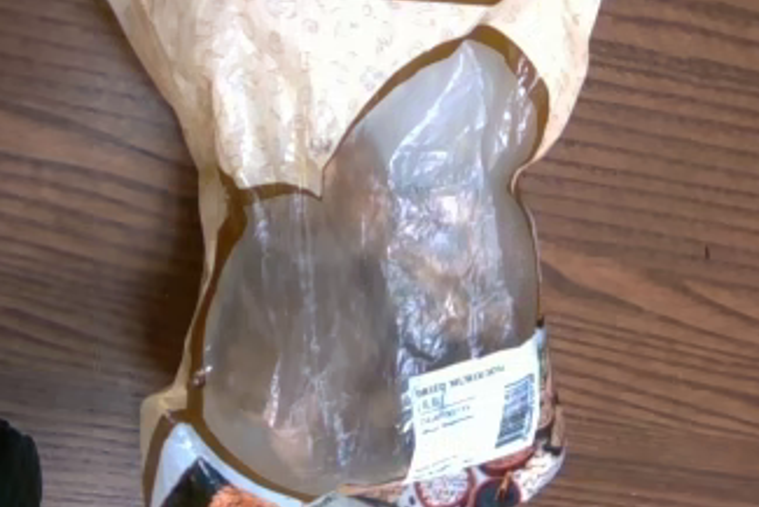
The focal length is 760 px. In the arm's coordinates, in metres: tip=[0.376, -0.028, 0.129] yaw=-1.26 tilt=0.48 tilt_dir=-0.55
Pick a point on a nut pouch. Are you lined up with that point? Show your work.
Nut pouch: at (372, 174)
Going straight down, the gripper lands at: (244, 277)
Error right in the image ≈ 0.034 m
Error up in the image ≈ 0.024 m
Image right, in the arm's axes = (cos(yaw), sin(yaw)) = (cos(-1.26), sin(-1.26)) = (0.306, -0.952)
Image up, in the arm's axes = (-sin(yaw), cos(yaw)) = (0.952, 0.306)
Move = error right × image right + error up × image up = 0.034 × (0.306, -0.952) + 0.024 × (0.952, 0.306) = (0.033, -0.025) m
Goal = tip + move = (0.376, -0.028) + (0.033, -0.025) = (0.409, -0.053) m
Length of the move = √(0.033² + (-0.025)²) = 0.041 m
Lined up (within 0.02 m)? 0.041 ≥ 0.02, so no
